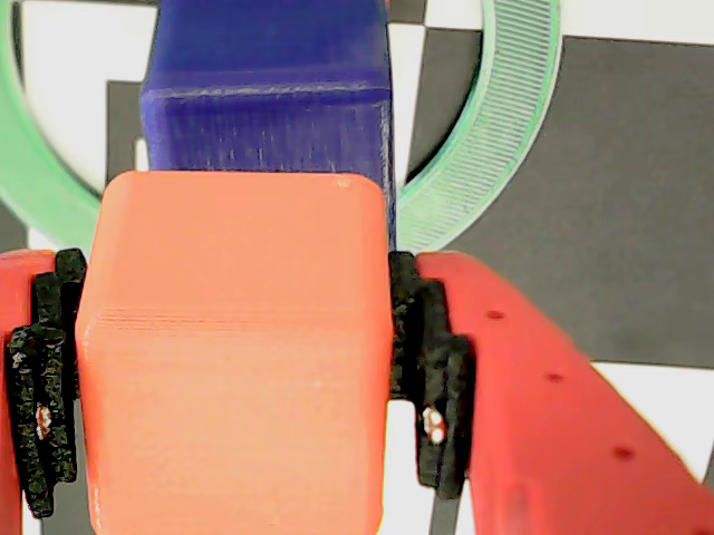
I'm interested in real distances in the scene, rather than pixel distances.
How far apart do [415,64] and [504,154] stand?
0.015 m

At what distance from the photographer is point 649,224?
0.091m

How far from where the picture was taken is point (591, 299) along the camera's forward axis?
3.73 inches

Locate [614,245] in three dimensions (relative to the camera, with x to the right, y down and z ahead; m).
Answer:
(0.029, -0.002, 0.092)

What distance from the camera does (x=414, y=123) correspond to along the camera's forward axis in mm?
86

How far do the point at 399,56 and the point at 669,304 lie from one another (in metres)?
0.048

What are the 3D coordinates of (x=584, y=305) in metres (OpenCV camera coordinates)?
(0.026, 0.006, 0.095)

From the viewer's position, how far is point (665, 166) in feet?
0.289

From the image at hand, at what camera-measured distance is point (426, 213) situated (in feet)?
0.293

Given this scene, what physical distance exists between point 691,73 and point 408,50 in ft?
0.110

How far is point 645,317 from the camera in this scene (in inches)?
3.78

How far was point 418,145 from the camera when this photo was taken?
8.7 cm

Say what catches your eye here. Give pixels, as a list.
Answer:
- orange cube [235,357]

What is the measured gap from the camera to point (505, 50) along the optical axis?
8.2cm
